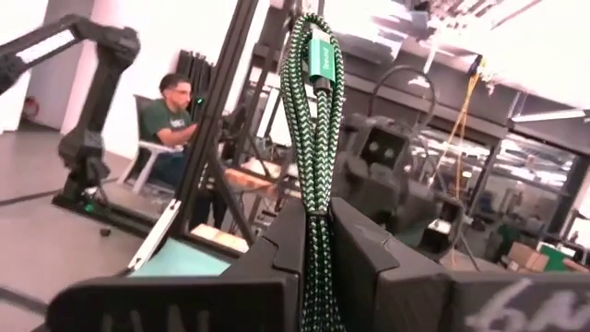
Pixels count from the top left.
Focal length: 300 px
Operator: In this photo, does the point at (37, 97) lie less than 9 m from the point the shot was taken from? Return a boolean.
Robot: True
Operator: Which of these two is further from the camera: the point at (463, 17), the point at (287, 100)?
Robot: The point at (463, 17)
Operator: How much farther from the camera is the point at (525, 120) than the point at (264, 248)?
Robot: 3.9 m
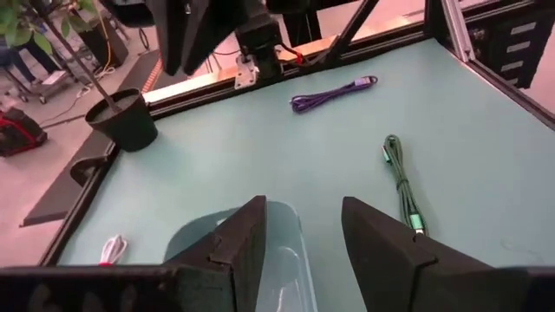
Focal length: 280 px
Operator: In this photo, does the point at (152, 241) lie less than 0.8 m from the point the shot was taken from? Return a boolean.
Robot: True
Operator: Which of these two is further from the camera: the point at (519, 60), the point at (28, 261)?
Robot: The point at (28, 261)
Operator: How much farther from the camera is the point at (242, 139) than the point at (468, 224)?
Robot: 0.2 m
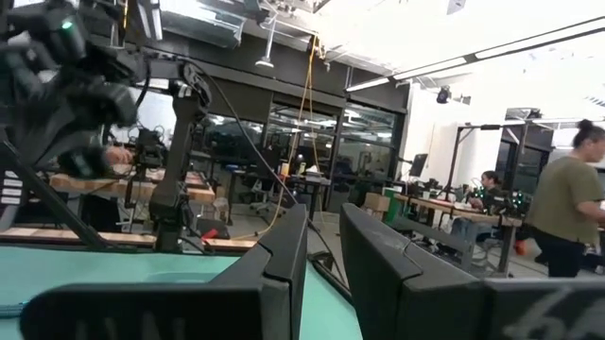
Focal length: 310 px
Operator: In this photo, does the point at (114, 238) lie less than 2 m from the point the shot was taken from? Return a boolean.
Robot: True
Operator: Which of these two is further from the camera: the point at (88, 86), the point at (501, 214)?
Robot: The point at (501, 214)
